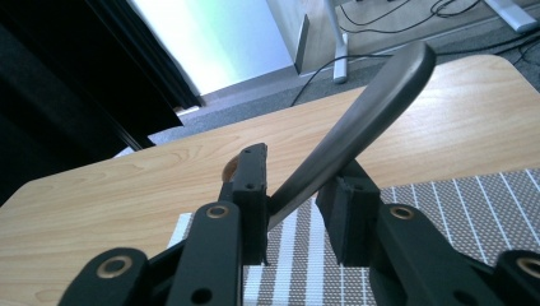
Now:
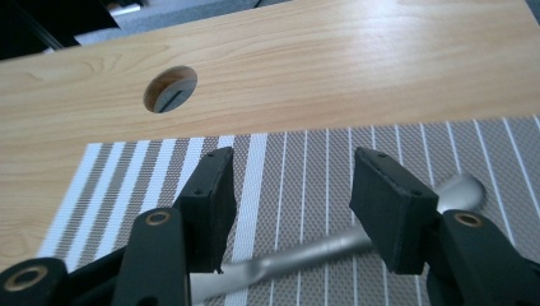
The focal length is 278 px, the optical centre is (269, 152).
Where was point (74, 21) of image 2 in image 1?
[149, 123]
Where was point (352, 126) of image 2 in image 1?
[394, 185]
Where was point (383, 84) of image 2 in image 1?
[416, 151]
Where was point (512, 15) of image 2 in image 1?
[516, 90]
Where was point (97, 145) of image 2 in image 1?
[187, 215]
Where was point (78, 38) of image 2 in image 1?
[150, 137]
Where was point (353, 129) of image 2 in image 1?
[396, 187]
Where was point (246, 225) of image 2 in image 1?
[315, 270]
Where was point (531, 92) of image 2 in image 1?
out of view
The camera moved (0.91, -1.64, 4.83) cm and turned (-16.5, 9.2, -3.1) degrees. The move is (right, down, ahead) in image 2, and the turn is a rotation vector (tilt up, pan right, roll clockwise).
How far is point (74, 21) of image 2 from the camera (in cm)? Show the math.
Same point in image 1: (149, 123)
Lens distortion: small
Corrected for the turn = (149, 123) rotated by (16.5, -9.2, 3.1) degrees = (82, 21)
Shift in x = 82 - 74 = 8 px, too small to triangulate
Depth ≈ 119.5 cm
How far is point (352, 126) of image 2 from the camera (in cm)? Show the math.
Same point in image 1: (394, 185)
Lens distortion: small
Corrected for the turn = (394, 185) rotated by (16.5, -9.2, 3.1) degrees = (344, 110)
Shift in y = 110 - 126 = -16 px
Pixels from centre = 110 - 152 = -42 px
Depth = (focal length × move down - pixels from centre × move ahead) / shift = (278 × (-1.64) - (-42) × 4.83) / (-16) = (-455.92 - (-202.86)) / (-16) = -253.06 / (-16) = 15.8 cm
